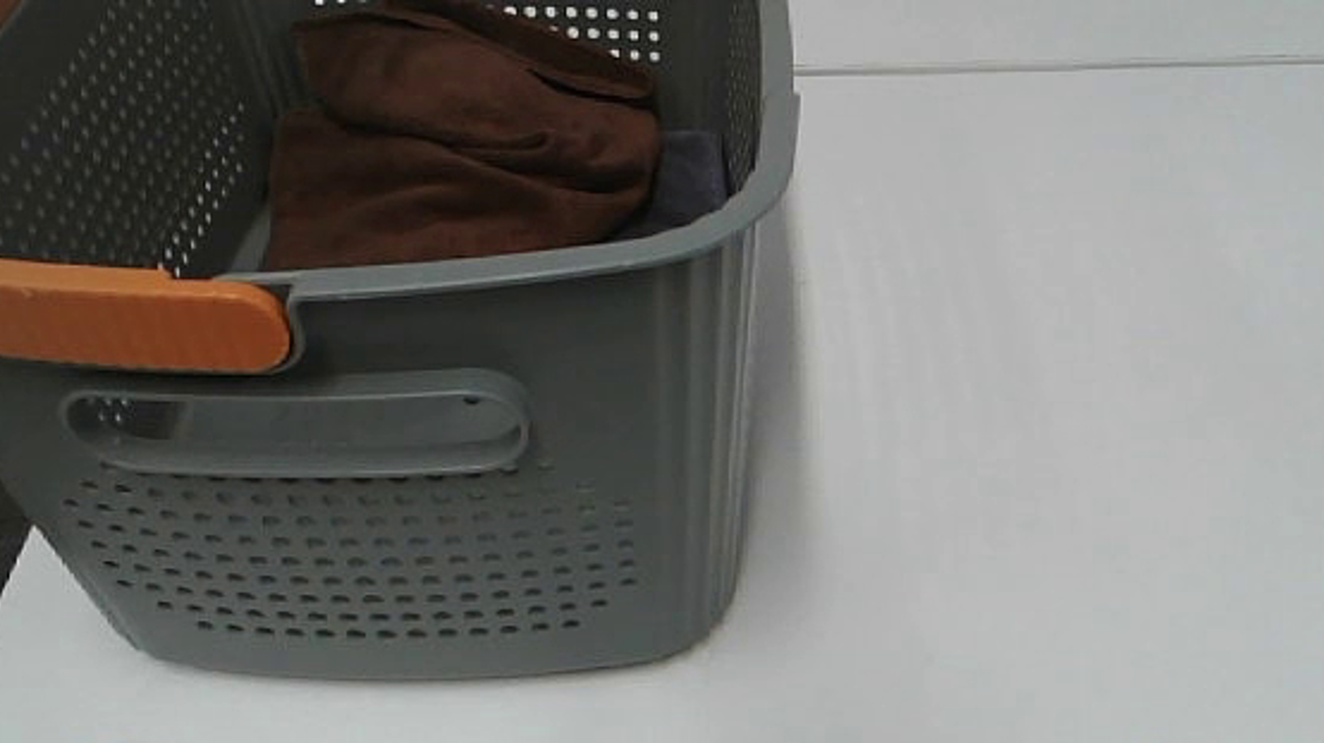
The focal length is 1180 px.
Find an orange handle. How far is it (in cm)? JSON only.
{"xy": [101, 311], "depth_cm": 25.1}
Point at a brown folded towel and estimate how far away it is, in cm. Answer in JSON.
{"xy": [455, 144], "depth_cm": 48.8}
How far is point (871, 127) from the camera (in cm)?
58.8
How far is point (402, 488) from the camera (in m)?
0.307
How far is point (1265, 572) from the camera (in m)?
0.409
